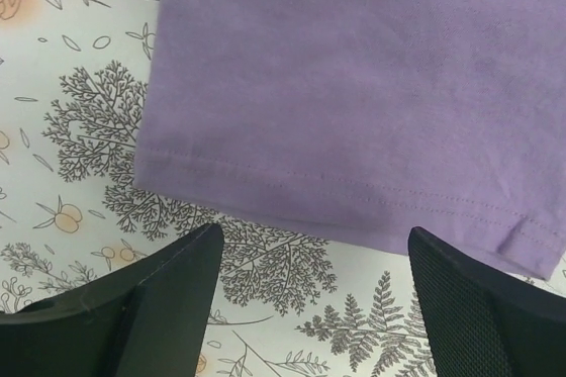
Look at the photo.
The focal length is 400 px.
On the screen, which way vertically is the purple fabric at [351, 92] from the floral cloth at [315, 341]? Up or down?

up

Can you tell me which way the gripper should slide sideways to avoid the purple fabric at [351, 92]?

left

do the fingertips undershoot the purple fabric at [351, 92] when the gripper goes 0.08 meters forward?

no

